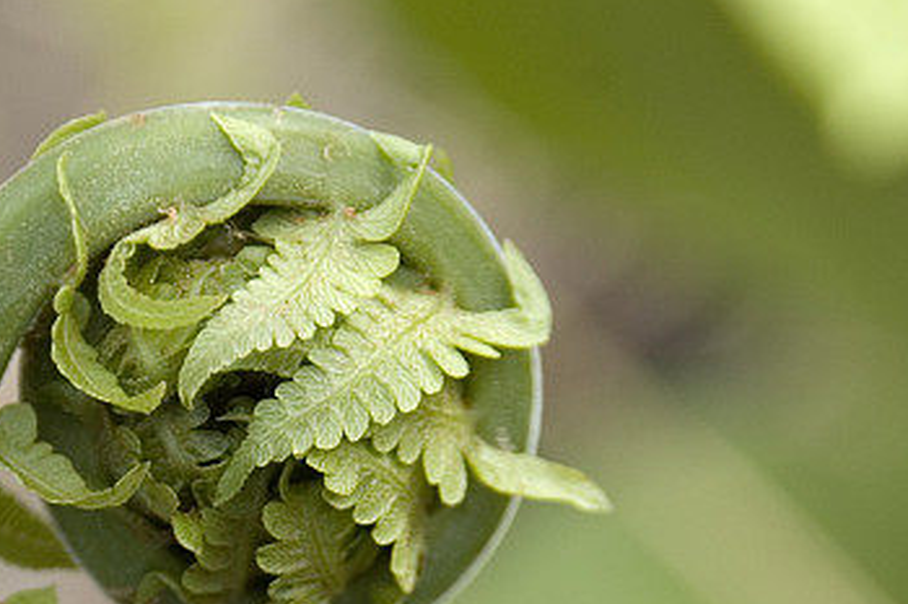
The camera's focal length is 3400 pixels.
length (the green leaf at (372, 374)) (inches)	0.6
true width of the green leaf at (372, 374) (inches)	0.2
sensor-to-green leaf at (372, 374) distance (inches)	6.2
